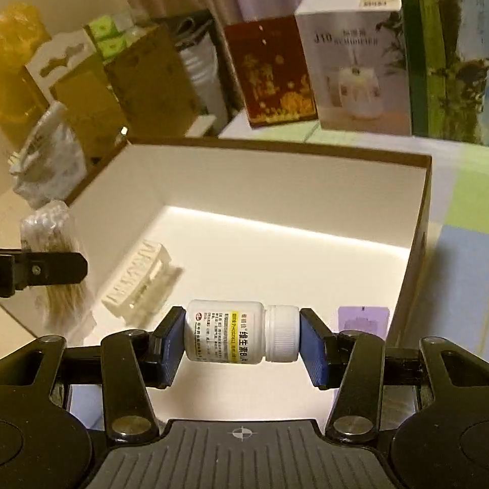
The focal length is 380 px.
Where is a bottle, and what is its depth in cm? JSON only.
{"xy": [221, 331], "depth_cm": 12.5}
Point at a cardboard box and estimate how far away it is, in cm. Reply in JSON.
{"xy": [322, 228], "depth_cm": 38.9}
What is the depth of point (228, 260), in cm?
40.9
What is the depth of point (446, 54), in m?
0.36
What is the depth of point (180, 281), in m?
0.41
